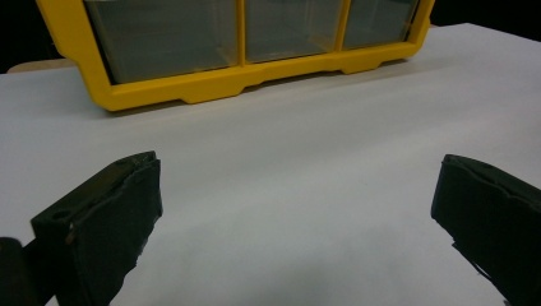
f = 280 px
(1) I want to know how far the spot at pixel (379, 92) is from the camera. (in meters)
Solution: Maybe 0.304 m.
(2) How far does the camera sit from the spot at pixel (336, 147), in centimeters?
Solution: It's about 22.4 cm away.
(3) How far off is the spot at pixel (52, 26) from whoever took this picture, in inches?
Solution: About 7.3 in.
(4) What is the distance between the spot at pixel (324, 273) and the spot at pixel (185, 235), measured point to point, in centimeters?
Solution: approx 7.8 cm
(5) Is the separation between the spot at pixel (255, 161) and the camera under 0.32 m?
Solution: yes
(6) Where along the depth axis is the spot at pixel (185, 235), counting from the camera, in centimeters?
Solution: 15.4 cm, roughly.
